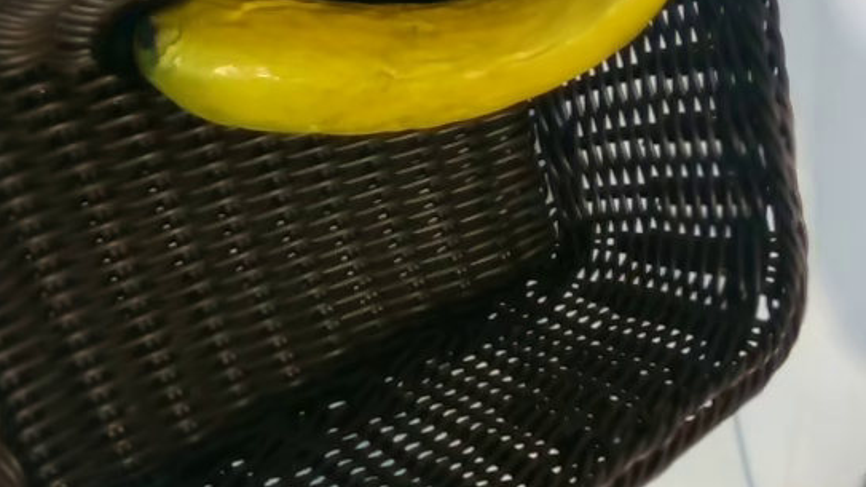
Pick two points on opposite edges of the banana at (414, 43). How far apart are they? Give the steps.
Physical span ≈ 13.3 cm
Edge pixels: (159, 87), (666, 0)
Span in pixels = sqrt((666 - 159)^2 + (87 - 0)^2) = 514 px
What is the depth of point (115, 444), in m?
0.203
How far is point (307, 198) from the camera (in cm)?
22.5
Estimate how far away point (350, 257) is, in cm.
23.3
